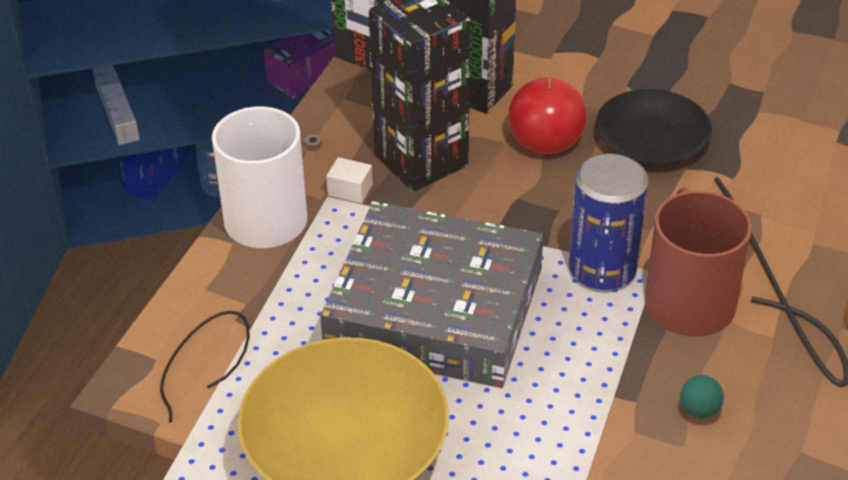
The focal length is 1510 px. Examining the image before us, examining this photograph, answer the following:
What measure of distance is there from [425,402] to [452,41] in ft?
1.179

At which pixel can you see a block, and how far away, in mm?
(349,180), 1522 mm

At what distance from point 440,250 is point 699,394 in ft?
0.909

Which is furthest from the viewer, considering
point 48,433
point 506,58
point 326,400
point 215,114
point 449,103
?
point 215,114

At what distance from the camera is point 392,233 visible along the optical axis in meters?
1.433

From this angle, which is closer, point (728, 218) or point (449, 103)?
point (728, 218)

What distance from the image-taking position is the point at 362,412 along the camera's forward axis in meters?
1.334

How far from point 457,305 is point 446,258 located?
0.200 ft

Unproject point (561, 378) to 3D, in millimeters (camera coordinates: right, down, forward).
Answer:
(124, 125, 1365)

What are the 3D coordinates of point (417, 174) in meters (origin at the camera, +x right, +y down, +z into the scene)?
(-0.007, -0.066, 1.534)

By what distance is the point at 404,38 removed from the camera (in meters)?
1.422

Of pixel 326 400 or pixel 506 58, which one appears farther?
pixel 506 58

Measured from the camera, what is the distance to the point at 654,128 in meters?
1.610

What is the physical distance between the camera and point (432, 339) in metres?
1.338

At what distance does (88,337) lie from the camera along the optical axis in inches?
104.14

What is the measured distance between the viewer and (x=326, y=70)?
1.695 meters

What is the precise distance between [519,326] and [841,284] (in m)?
0.320

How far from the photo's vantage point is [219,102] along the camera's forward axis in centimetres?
278.4
